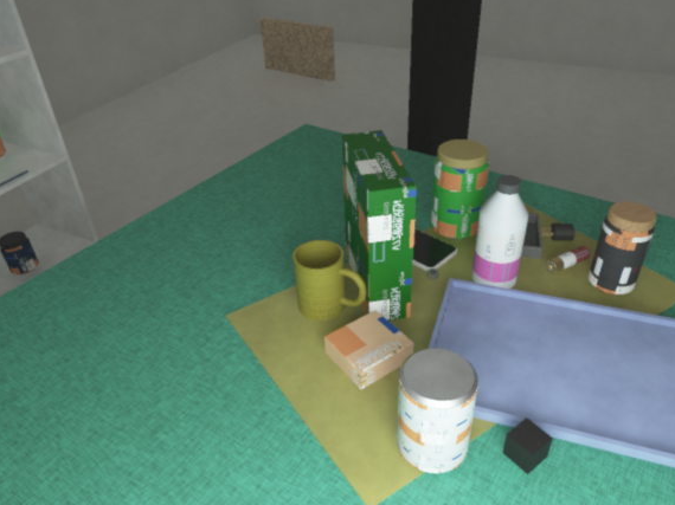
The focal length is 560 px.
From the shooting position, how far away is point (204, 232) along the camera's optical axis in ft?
3.106

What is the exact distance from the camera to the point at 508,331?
0.720m

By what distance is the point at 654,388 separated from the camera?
63.7 cm

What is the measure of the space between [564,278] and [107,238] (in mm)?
733

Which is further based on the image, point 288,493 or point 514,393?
point 514,393

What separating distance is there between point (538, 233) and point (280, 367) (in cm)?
45.8

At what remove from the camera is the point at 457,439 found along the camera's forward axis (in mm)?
535

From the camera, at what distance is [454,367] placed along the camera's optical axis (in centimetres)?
53.5

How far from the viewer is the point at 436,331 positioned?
0.712m

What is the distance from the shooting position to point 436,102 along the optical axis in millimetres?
2212

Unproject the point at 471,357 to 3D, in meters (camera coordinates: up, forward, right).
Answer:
(-0.130, 0.686, 0.165)

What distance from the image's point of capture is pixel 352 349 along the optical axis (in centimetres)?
66.9

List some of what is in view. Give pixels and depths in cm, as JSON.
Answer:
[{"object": "can", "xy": [435, 409], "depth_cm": 50.4}, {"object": "jar", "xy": [458, 188], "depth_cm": 83.7}, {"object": "cube", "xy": [527, 445], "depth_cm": 55.4}, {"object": "mug", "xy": [325, 283], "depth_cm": 71.8}]

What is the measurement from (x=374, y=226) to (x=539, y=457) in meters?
0.300

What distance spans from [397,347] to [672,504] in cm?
31.0

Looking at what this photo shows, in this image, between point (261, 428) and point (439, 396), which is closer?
point (439, 396)

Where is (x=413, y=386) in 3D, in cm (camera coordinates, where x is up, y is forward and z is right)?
(-12.4, 51.8, 7.1)

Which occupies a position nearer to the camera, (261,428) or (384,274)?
(261,428)
